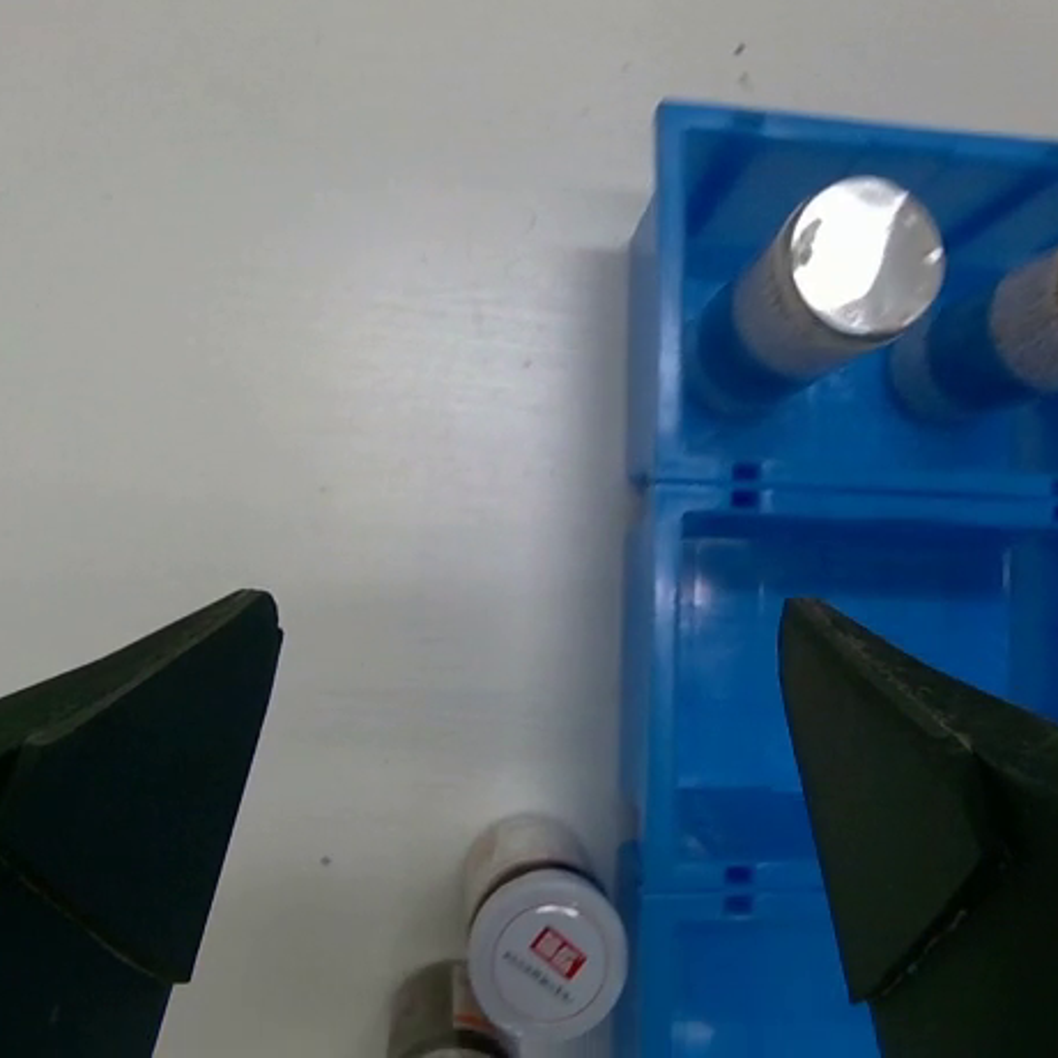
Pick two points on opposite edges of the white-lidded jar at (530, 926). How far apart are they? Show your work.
Actual span ~ 5.8 cm
Edges: (471, 929), (623, 923)
Apparent span = sqrt((623 - 471)**2 + (929 - 923)**2) = 152 px
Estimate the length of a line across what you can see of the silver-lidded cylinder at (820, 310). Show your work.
Actual span ~ 5.2 cm
Edges: (763, 253), (864, 354)
Apparent span = sqrt((864 - 763)**2 + (354 - 253)**2) = 143 px
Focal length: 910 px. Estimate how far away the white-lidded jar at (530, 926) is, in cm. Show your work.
Distance = focal length * actual span / apparent span = 910 * 5.8 / 152 = 34.7 cm
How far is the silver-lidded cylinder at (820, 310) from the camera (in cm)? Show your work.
Distance = focal length * actual span / apparent span = 910 * 5.2 / 143 = 33.1 cm
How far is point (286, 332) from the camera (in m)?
0.439
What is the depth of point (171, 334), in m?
0.432
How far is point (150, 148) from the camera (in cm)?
43.8
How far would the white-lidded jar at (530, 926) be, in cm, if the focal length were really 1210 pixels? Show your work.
Distance = focal length * actual span / apparent span = 1210 * 5.8 / 152 = 46.2 cm
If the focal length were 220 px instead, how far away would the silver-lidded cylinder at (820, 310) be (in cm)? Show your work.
Distance = focal length * actual span / apparent span = 220 * 5.2 / 143 = 8.0 cm
